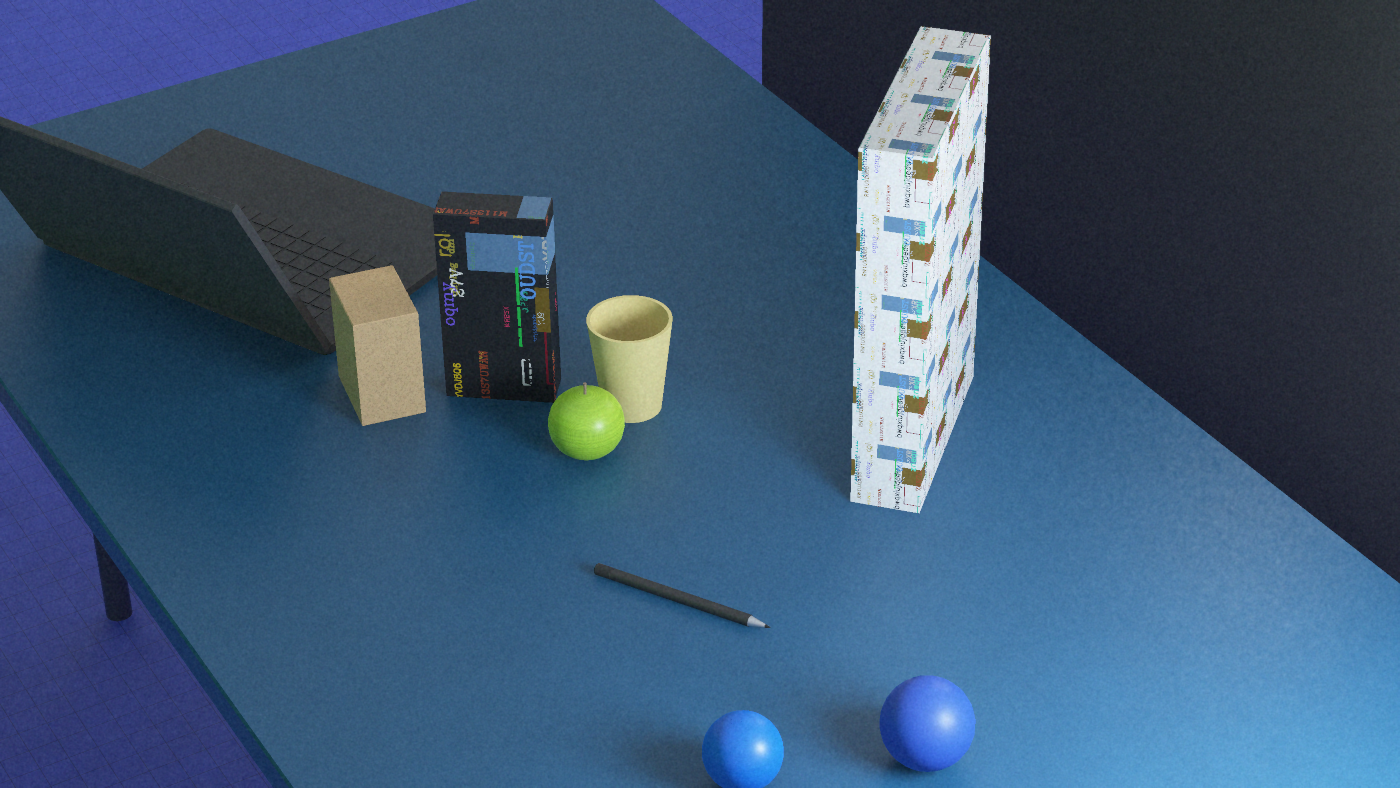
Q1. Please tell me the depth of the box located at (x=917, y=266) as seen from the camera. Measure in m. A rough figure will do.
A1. The box located at (x=917, y=266) sits about 2.2 metres away.

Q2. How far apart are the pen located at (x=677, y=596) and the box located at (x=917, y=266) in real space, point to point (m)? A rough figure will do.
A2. Best guess: 0.3 metres.

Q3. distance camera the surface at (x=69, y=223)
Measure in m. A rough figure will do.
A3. I'd estimate 2.5 metres.

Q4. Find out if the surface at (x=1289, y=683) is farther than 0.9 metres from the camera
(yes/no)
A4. yes

